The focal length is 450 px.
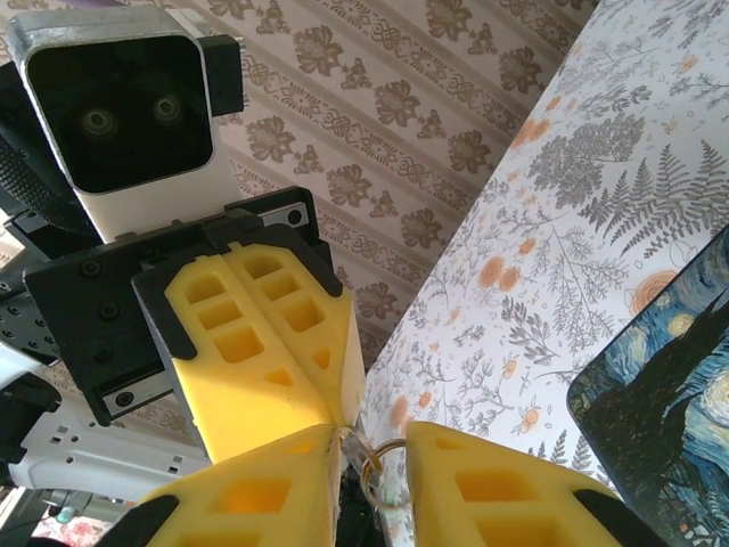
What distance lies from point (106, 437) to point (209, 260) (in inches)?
14.52

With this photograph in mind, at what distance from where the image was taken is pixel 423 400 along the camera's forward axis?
1.662ft

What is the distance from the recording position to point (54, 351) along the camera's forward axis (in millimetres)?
242

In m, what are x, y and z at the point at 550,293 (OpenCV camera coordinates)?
(0.165, 0.018, 0.399)

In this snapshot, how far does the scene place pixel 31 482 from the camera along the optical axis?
0.376 m

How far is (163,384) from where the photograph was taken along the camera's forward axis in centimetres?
16.5

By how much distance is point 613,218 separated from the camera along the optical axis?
0.374 meters

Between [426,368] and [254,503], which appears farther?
[426,368]

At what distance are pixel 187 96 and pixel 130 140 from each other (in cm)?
2.1

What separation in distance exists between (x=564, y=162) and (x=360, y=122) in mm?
310

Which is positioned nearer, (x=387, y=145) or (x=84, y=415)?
(x=84, y=415)

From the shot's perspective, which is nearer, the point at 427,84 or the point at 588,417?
the point at 588,417

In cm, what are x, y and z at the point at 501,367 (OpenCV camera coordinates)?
(12.4, 8.8, 41.2)

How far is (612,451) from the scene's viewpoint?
0.652ft

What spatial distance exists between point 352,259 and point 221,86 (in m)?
0.588

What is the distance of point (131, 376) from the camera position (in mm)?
157

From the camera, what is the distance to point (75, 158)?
0.390 ft

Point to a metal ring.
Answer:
[384, 470]
